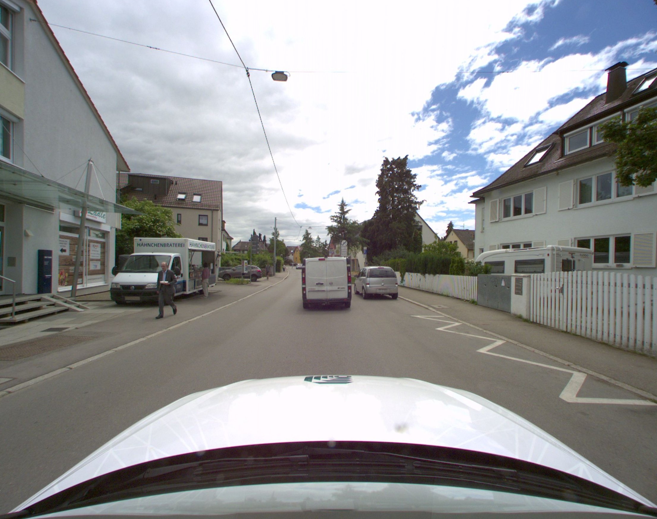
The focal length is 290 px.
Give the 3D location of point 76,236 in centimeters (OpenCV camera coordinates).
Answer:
(-1105, -100, 1248)

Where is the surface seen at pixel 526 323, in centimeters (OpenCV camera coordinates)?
(556, 177, 818)

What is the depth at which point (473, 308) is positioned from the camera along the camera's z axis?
1033 cm

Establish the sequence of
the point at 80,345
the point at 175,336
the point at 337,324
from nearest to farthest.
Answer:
1. the point at 80,345
2. the point at 175,336
3. the point at 337,324

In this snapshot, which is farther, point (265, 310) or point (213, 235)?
point (213, 235)

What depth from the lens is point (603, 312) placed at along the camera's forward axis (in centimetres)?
633

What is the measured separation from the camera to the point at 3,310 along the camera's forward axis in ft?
23.6

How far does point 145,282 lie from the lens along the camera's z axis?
1035 centimetres

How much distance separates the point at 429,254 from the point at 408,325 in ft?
35.5

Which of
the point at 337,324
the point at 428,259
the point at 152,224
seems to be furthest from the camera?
the point at 152,224

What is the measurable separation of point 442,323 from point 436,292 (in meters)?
8.20

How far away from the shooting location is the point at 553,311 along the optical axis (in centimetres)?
771

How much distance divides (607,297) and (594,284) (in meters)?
0.41

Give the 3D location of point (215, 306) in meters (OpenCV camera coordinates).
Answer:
(-4.59, 1.88, 11.56)

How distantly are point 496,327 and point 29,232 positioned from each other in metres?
14.6

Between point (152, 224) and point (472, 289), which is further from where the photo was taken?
point (152, 224)

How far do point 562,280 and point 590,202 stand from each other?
32.3ft

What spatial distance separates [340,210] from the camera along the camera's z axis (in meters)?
30.6

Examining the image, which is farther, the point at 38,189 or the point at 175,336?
the point at 38,189

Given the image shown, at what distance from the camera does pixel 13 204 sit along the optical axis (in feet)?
29.9

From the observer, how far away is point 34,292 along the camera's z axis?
9748 millimetres

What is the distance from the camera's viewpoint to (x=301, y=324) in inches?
310

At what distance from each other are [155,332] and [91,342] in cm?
137
